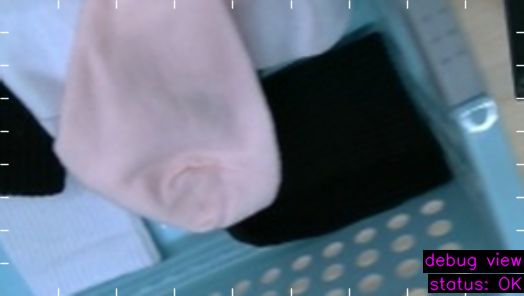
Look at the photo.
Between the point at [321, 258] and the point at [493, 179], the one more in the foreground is the point at [493, 179].
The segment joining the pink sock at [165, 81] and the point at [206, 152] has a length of 3.2 centimeters.
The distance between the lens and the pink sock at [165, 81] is 19.2 centimeters.
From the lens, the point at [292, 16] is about 20.5 centimeters away.
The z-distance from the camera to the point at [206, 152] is 20.7 centimeters.
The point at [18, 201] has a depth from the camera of 25.6 centimeters.
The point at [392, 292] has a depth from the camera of 18.2 centimeters.
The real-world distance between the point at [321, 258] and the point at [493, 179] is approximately 9.7 centimeters.
